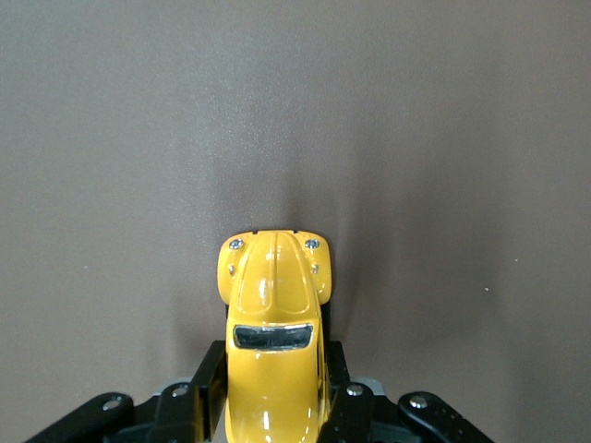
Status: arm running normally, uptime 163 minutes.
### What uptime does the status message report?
The reported uptime is 163 minutes.

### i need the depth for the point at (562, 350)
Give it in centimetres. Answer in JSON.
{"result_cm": 16.6}

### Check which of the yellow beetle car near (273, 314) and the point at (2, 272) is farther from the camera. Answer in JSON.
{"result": "point at (2, 272)"}

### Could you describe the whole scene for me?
A shiny yellow toy car with a dark windshield is at the bottom of the view, between two black gripper fingers fitted with silver screws. The rest of the view is a bare grey surface with soft shadows and a few tiny pale specks.

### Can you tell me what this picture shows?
A yellow toy car sits between the black jaws of a gripper, above a plain grey surface.

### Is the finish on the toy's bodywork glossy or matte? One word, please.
Glossy

